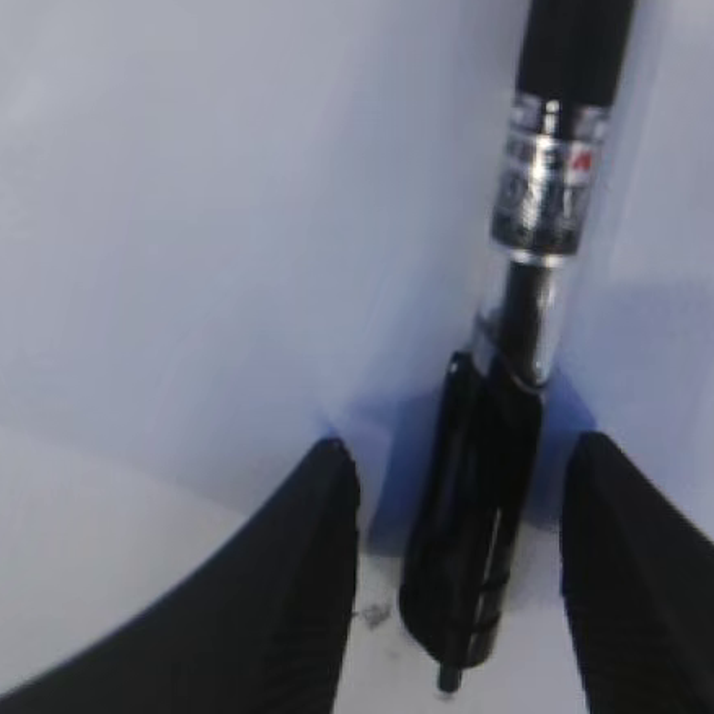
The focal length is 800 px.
end effector tip to the black pen @ x=564, y=127 distance: 0.05 metres
